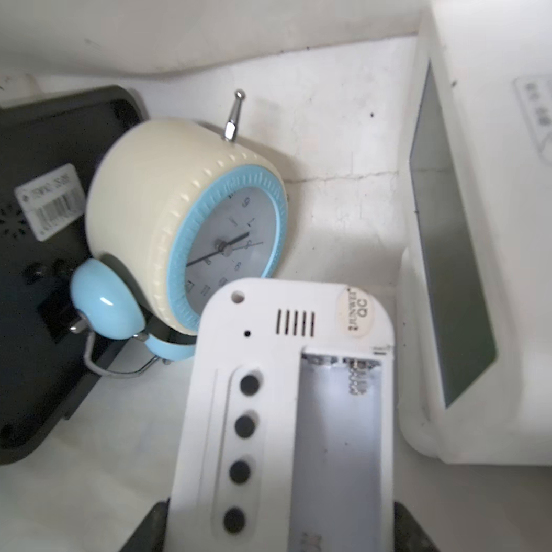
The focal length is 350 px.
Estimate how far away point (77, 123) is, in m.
0.145
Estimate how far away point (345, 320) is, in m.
0.097
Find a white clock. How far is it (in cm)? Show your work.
Position in the image: (288, 436)
Opposite edges: (178, 453), (393, 453)
Apparent span = 393 - 178 = 215 px
Actual span: about 5.3 cm
Distance = focal length * actual span / apparent span = 350 * 5.3 / 215 = 8.6 cm
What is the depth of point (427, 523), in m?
0.141
